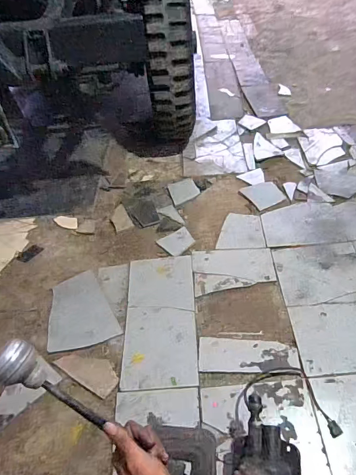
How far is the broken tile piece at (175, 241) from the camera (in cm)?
119.0
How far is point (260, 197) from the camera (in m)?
1.317
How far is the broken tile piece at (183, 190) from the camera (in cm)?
135.9
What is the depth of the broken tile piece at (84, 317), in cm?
103.4
